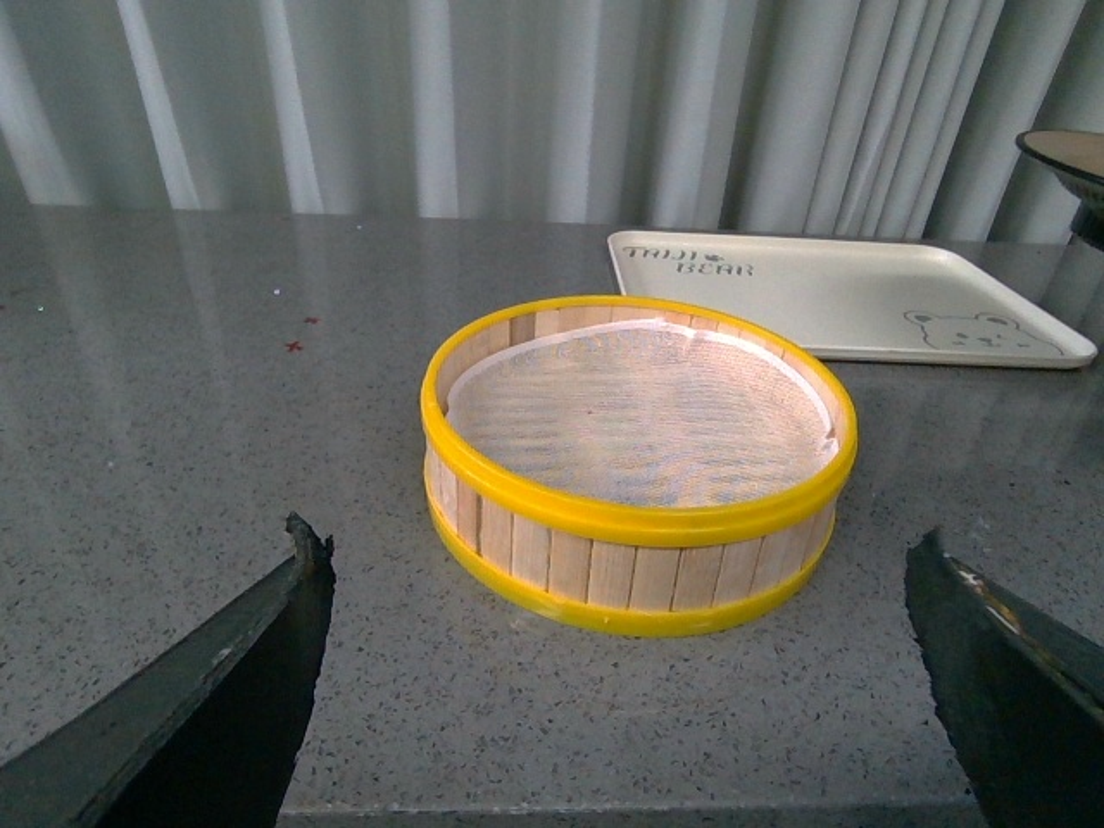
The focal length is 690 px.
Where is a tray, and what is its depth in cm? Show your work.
Position in the image: (844, 294)
Edges: (619, 289), (1043, 310)
Apparent size = √((1043 - 619)² + (310 - 289)²) = 425 px
Physical size ≈ 38.8 cm
Distance from the camera = focal length × physical size / apparent size = 690 × 38.8 / 425 = 63.0 cm
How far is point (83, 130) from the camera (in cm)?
74.0
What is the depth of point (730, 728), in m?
0.257
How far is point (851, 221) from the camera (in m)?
0.771
